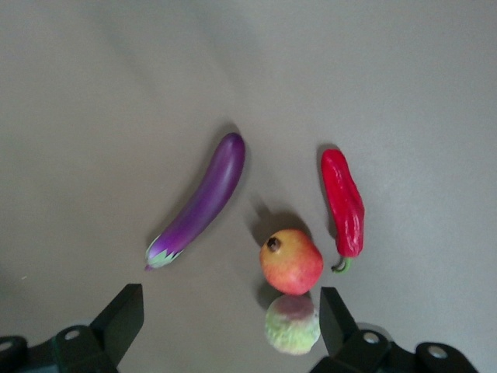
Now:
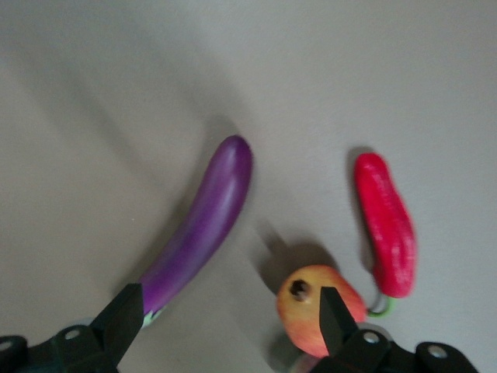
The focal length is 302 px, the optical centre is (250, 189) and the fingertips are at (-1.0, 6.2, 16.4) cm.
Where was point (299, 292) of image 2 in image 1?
[272, 245]
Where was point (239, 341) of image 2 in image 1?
[235, 281]
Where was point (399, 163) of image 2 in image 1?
[355, 156]
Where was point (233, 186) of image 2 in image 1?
[230, 168]
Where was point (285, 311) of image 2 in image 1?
[263, 259]
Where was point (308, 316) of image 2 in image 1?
[278, 262]
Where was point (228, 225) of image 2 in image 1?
[227, 196]
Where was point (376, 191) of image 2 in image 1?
[334, 178]
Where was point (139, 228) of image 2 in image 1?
[166, 193]
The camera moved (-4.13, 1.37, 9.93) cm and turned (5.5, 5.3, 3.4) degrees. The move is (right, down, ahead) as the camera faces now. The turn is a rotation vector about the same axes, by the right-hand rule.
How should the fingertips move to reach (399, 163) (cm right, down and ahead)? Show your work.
In image 1: (355, 156)
Lens distortion: small
Corrected for the turn = (355, 156) rotated by (-5.5, -5.3, -3.4) degrees = (323, 180)
Disparity in x = 323 − 399 = -76 px
Pixels from centre = 323 − 250 = 73 px
Depth = (focal length × move right − pixels from centre × move ahead) / disparity = (302 × (-4.13) − 73 × 9.93) / (-76) = (-1247.26 − 724.89) / (-76) = -1972.15 / (-76) = 25.9 cm
Right of the camera = (x − centre x) × depth / focal length = (399 − 250) × 25.9 / 302 = 12.8 cm
Down from the camera = (y − centre y) × depth / focal length = (163 − 189) × 25.9 / 302 = -2.2 cm
Offset = (right, down, depth) − fingertips = (12.8, -2.2, 25.9) − (-1.0, 6.2, 16.4) = (13.8, -8.4, 9.5) cm
If I closed now, would that point be between the fingertips? no
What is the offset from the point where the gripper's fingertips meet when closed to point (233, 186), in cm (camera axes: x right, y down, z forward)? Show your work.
In image 1: (230, 168)
Lens distortion: small
Corrected for the turn = (230, 168) rotated by (-5.5, -5.3, -3.4) degrees = (201, 199)
Disparity in x = 201 − 233 = -32 px
Pixels from centre = 201 − 250 = -49 px
Depth = (focal length × move right − pixels from centre × move ahead) / disparity = (302 × (-4.13) − (-49) × 9.93) / (-32) = (-1247.26 − (-486.57)) / (-32) = -760.69 / (-32) = 23.8 cm
Right of the camera = (x − centre x) × depth / focal length = (233 − 250) × 23.8 / 302 = -1.3 cm
Down from the camera = (y − centre y) × depth / focal length = (186 − 189) × 23.8 / 302 = -0.2 cm
Offset = (right, down, depth) − fingertips = (-1.3, -0.2, 23.8) − (-1.0, 6.2, 16.4) = (-0.3, -6.4, 7.4) cm
If I closed now, would that point be between the fingertips? no
